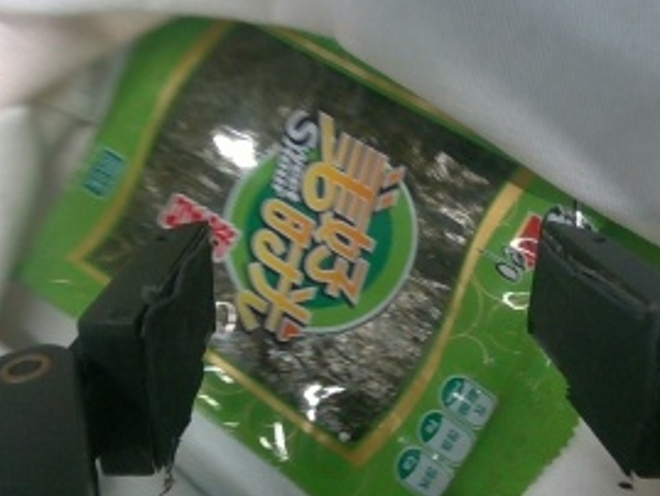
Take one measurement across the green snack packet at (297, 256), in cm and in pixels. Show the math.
Actual size ≈ 14.6 cm
Endpoints: (101, 133), (573, 429)
Size in pixels = √((573 - 101)² + (429 - 133)²) = 557 px
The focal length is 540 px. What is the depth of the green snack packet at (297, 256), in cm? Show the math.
Distance from the camera = focal length · actual size / size in pixels = 540 · 14.6 / 557 = 14.2 cm
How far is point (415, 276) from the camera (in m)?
0.133
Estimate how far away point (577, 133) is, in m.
0.118
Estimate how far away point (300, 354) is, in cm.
13.4
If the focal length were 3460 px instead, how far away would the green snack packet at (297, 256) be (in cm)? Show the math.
Distance from the camera = focal length · actual size / size in pixels = 3460 · 14.6 / 557 = 90.7 cm
